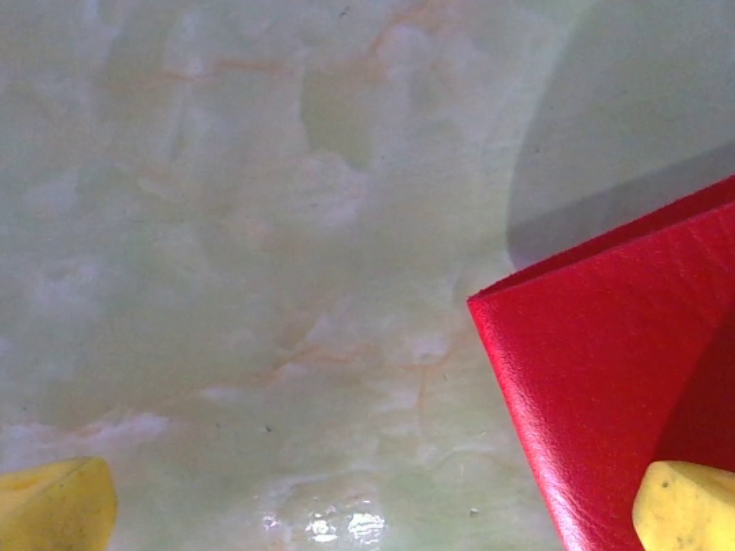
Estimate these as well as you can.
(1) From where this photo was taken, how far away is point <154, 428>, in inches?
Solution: ~4.2 inches
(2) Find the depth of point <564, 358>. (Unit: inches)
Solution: ~3.5 inches
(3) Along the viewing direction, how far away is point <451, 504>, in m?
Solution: ~0.105 meters
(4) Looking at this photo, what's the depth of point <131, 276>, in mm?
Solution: ~104 millimeters
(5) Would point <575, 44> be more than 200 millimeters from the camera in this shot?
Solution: no
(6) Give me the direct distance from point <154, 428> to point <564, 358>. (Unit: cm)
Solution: ~7.9 centimeters
